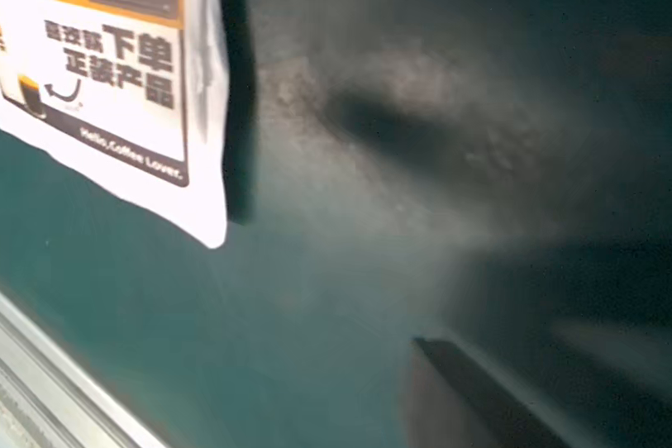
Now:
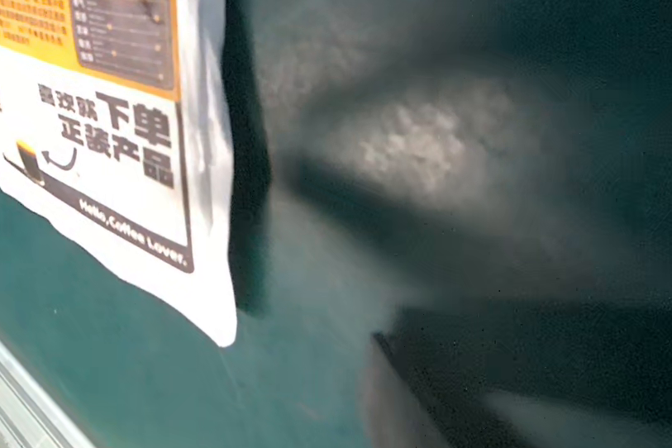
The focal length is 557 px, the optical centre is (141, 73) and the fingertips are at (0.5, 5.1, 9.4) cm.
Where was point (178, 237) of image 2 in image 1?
[176, 154]
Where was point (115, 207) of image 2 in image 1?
[116, 131]
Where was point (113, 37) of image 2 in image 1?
out of view
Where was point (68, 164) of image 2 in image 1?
[71, 94]
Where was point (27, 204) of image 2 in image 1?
[25, 138]
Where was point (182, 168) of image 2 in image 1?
[182, 90]
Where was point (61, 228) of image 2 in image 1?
[59, 157]
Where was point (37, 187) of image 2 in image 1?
[37, 120]
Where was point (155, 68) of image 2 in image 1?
out of view
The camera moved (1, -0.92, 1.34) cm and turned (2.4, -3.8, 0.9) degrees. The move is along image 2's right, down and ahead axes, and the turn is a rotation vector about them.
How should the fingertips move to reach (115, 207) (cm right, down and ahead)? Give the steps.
In image 1: (116, 131)
Lens distortion: small, but non-square pixels can throw off triangulation
Estimated depth: about 14.0 cm
Right of the camera: about -0.7 cm
Down from the camera: about 3.1 cm
Offset = (right, down, depth) - fingertips = (-0.7, 3.1, 14.0) - (0.5, 5.1, 9.4) = (-1.2, -2.0, 4.6) cm
Would the fingertips close on that exact spot? no
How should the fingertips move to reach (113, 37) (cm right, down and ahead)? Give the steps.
In image 1: out of view, so can't triangulate
Estimated depth: about 12.4 cm
Right of the camera = (x - centre x) * depth / focal length = (113 - 141) * 12.4 / 557 = -0.6 cm
Down from the camera = (y - centre y) * depth / focal length = (37 - 73) * 12.4 / 557 = -0.8 cm
Offset = (right, down, depth) - fingertips = (-0.6, -0.8, 12.4) - (0.5, 5.1, 9.4) = (-1.1, -5.9, 3.0) cm
Would the fingertips close on that exact spot? no
